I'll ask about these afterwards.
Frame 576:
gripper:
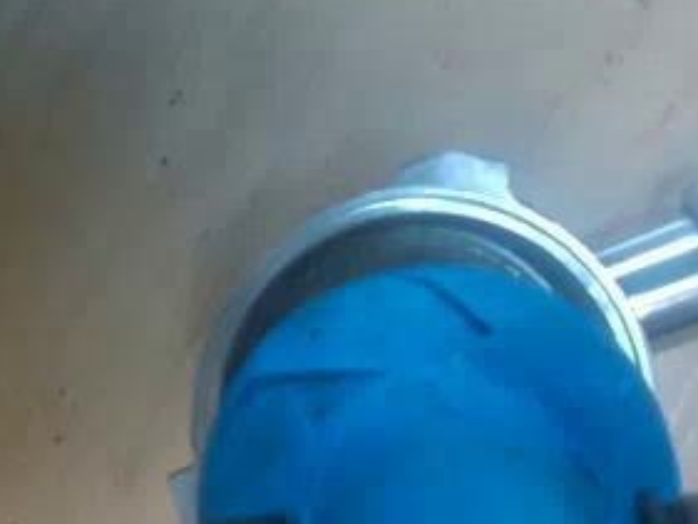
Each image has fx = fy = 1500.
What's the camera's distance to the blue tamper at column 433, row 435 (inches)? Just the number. 5.0
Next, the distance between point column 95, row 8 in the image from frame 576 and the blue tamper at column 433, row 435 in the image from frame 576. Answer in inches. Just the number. 4.8
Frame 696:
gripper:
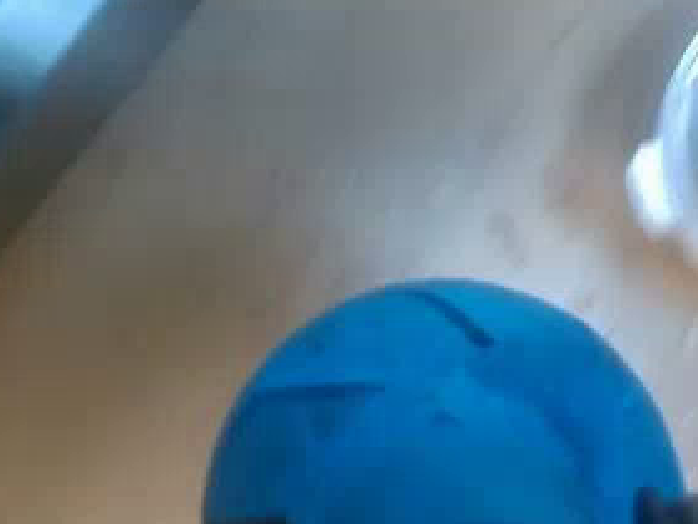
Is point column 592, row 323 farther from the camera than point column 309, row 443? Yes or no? Yes.
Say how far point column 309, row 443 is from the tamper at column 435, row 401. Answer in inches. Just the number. 0.5
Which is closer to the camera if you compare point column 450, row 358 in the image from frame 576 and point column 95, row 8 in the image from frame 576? point column 450, row 358 in the image from frame 576
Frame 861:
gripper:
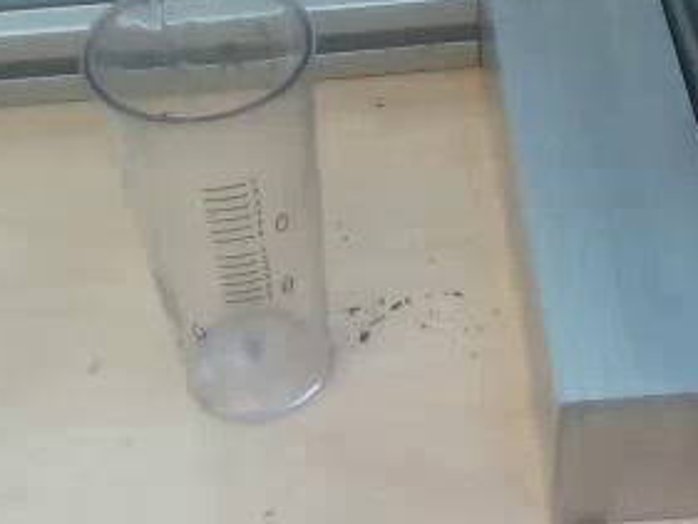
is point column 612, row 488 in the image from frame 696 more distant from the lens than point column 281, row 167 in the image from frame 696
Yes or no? No.
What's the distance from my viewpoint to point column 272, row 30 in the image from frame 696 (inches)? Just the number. 10.6
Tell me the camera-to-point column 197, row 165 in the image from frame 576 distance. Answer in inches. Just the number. 9.0
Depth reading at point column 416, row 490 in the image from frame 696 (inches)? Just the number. 4.7
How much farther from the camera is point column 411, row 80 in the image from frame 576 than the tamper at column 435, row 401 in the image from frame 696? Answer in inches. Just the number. 3.6
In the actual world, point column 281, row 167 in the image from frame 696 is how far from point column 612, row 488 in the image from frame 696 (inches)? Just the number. 5.7
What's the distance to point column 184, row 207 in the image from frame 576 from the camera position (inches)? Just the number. 9.0
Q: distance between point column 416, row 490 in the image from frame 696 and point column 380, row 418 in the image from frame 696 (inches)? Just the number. 0.8
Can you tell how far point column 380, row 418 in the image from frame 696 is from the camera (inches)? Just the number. 5.5
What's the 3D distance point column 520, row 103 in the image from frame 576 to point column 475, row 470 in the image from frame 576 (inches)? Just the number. 4.8
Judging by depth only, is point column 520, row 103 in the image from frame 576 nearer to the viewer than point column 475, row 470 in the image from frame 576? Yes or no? No.
